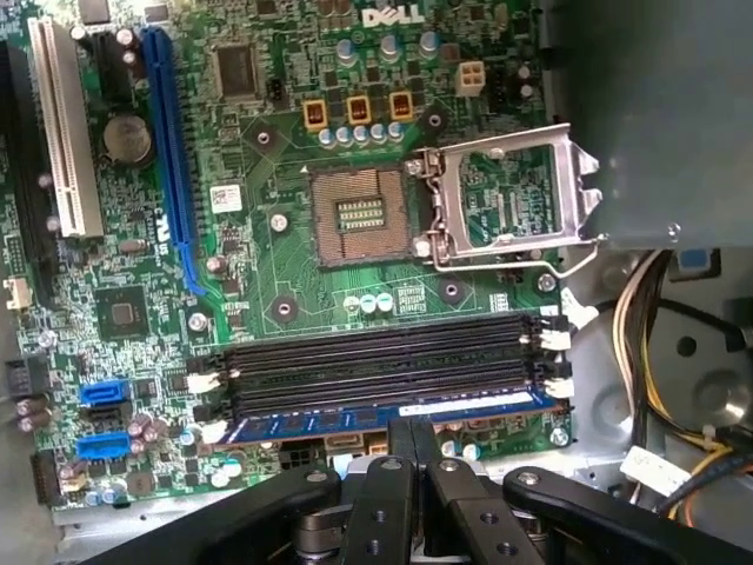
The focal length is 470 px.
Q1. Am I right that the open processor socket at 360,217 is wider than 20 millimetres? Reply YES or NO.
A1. YES

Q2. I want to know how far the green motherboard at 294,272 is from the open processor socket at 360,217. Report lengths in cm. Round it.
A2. roughly 4 centimetres

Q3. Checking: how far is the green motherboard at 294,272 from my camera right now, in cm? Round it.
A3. roughly 21 centimetres

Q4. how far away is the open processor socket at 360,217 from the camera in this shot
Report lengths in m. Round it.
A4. roughly 0.21 metres

